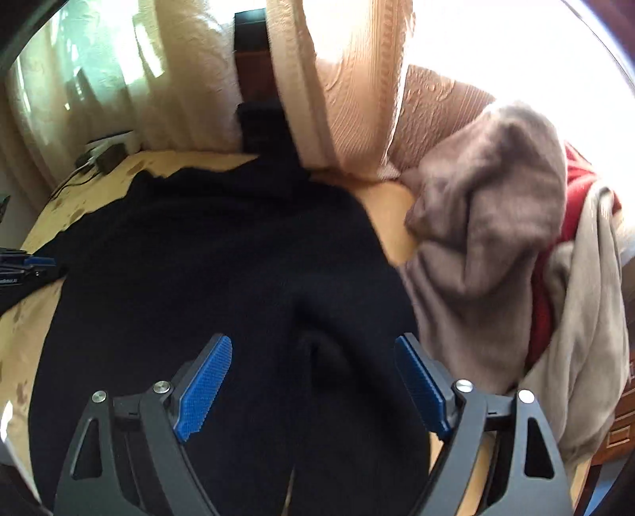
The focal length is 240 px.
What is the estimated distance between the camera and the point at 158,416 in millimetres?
49

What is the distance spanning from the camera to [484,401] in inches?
2.14

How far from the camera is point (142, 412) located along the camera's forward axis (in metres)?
0.048

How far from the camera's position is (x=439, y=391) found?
0.209ft

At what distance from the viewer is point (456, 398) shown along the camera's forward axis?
61 millimetres
